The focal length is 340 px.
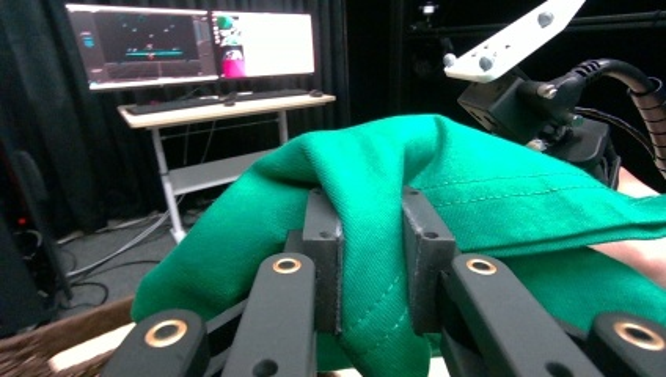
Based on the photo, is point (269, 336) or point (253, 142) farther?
point (253, 142)

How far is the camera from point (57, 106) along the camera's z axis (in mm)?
1763

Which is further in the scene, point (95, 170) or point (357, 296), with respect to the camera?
point (95, 170)

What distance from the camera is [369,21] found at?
5.214 feet

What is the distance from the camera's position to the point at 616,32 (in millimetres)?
1074

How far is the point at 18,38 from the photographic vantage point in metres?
1.611

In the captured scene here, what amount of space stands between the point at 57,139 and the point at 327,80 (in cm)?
171.6

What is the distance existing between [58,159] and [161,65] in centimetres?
76.8

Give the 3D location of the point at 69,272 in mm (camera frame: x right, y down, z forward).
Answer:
(-1364, 435, 1751)

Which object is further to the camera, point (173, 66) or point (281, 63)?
point (281, 63)

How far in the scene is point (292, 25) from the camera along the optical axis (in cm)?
208.7

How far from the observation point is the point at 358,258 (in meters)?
0.079

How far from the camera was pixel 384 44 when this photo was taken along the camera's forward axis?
1.671 metres

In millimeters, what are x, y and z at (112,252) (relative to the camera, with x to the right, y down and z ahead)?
(-1250, 360, 1918)

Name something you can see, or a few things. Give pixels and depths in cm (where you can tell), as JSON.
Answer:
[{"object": "desk", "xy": [231, 109], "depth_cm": 170.1}, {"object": "cloth", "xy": [473, 195]}]

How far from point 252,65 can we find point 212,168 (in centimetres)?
66.4

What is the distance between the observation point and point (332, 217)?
0.083m

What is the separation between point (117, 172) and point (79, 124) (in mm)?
332
